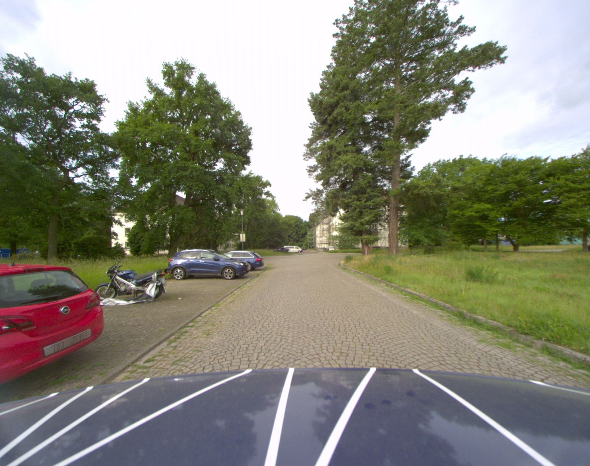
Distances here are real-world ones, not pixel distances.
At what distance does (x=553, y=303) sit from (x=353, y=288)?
5.53 metres

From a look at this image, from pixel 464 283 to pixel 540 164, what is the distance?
87.0 ft

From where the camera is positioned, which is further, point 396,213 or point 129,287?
point 396,213

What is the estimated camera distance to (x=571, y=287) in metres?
7.69

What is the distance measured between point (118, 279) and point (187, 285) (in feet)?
14.5

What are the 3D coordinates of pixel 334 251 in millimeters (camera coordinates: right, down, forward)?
(8521, 4180, 53182)

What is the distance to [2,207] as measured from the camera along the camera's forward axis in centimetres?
1834

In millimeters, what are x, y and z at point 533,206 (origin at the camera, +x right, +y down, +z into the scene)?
(27043, -2955, 27960)

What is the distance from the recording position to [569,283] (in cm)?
832

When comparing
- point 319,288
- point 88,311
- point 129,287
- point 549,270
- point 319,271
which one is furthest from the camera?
point 319,271

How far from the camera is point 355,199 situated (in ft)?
77.8

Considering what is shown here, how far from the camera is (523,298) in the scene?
6.72 metres

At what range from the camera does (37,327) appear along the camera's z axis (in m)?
2.74

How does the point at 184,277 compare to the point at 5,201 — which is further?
the point at 5,201

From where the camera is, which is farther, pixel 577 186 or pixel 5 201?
pixel 577 186

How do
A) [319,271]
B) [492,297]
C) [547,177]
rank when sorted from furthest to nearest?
1. [547,177]
2. [319,271]
3. [492,297]

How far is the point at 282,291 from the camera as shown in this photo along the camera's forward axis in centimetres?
896

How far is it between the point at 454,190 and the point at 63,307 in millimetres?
23779

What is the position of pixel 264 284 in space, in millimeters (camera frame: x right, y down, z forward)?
(-1474, 2451, 11326)

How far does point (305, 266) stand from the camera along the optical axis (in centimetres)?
2032

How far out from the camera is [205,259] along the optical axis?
13.8m

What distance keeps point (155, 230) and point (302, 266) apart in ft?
69.5

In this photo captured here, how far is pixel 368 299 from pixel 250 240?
2396 inches
